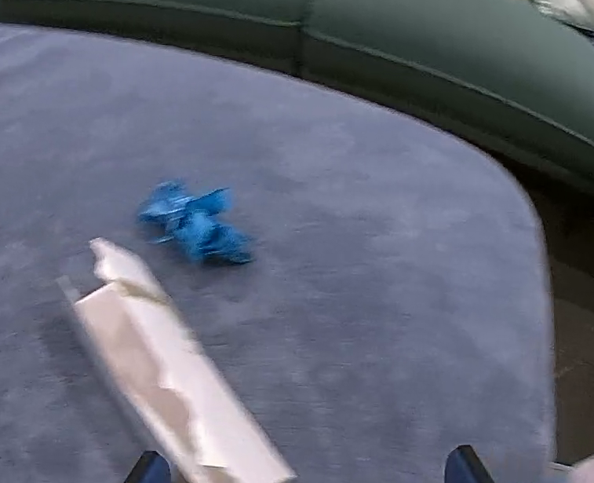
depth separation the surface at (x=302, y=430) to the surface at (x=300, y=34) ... 0.566 m
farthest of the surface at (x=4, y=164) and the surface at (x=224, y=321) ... The surface at (x=4, y=164)
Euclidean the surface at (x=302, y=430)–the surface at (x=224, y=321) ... 0.072 m
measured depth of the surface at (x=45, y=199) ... 0.284 m
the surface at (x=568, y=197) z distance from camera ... 1.067 m
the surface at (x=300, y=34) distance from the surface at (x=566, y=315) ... 0.768 m
